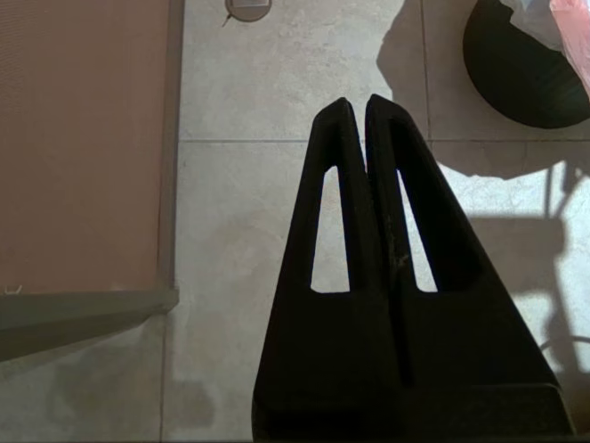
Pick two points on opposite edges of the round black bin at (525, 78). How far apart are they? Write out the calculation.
Real span: about 17.5 cm
Opposite edges: (469, 17), (568, 125)
Span in the image = sqrt((568 - 469)^2 + (125 - 17)^2) = 147 px
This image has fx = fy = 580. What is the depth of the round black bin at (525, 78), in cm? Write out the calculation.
Depth = focal length * real span / span in the image = 580 * 17.5 / 147 = 69.0 cm
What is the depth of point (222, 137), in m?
0.71
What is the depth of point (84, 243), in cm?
42.4
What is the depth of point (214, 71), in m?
0.73
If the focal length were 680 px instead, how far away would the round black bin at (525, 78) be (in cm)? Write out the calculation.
Depth = focal length * real span / span in the image = 680 * 17.5 / 147 = 81.0 cm
